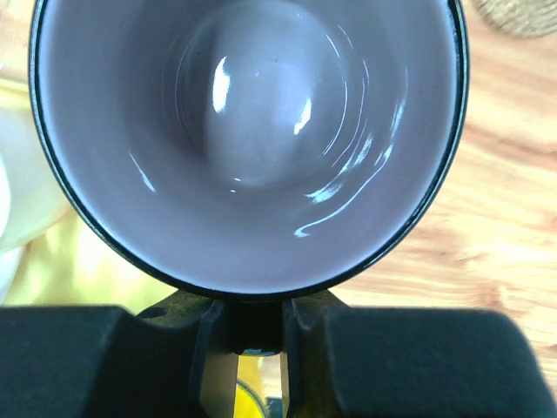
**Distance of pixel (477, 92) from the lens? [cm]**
About 27.0 cm.

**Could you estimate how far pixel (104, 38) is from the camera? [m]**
About 0.081 m.

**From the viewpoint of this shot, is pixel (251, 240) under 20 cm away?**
Yes.

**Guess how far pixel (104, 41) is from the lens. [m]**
About 0.081 m.

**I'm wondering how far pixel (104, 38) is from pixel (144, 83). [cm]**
About 2.1 cm.

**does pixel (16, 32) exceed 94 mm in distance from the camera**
Yes.

